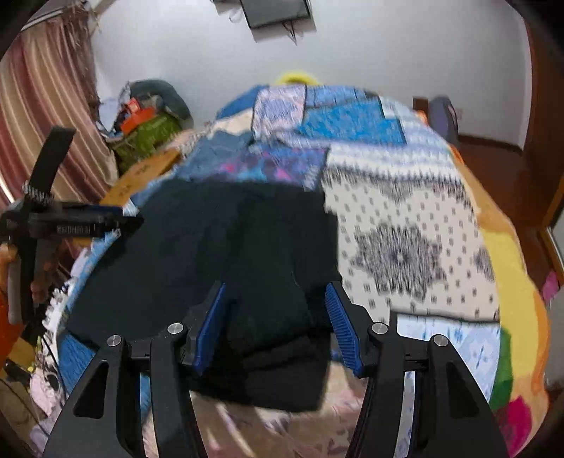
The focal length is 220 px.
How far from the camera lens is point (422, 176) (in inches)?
10.31

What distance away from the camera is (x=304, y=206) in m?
0.20

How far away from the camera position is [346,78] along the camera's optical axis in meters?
1.13

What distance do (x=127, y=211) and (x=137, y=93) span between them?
1443mm

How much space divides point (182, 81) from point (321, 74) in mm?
1047

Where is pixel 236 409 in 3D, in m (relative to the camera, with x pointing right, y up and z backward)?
(-0.023, -0.102, -0.095)

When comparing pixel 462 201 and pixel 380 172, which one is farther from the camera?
pixel 380 172

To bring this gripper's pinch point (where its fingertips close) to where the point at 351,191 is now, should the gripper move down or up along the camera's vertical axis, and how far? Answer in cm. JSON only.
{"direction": "up", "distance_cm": 9.5}

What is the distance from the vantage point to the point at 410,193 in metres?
0.25

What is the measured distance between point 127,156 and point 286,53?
4.590 ft

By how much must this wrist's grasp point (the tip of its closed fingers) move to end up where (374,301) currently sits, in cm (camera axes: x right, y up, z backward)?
(8.1, -1.9, -3.3)

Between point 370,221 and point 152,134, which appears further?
point 152,134

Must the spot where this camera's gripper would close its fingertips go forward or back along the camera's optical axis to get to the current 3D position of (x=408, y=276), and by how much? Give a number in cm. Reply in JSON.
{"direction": "forward", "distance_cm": 4.9}

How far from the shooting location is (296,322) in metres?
0.11

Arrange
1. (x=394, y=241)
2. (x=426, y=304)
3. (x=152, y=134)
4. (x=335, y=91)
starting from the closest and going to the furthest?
(x=426, y=304) → (x=394, y=241) → (x=335, y=91) → (x=152, y=134)

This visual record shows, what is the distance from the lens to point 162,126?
1368mm

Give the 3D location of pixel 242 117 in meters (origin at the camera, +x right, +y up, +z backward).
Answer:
(-0.111, 0.385, -0.637)

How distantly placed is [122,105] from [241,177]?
1.82 metres

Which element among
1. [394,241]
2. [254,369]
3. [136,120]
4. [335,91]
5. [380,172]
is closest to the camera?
[254,369]

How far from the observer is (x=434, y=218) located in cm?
21.7

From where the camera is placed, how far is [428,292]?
0.16 meters

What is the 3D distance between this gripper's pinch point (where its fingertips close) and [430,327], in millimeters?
130

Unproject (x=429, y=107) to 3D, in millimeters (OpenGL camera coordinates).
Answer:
(1043, 865, -1012)

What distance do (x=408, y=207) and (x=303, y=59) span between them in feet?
4.58

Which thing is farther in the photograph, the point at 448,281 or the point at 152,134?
the point at 152,134

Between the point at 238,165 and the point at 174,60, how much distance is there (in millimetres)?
1619

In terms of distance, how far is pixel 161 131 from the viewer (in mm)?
1369
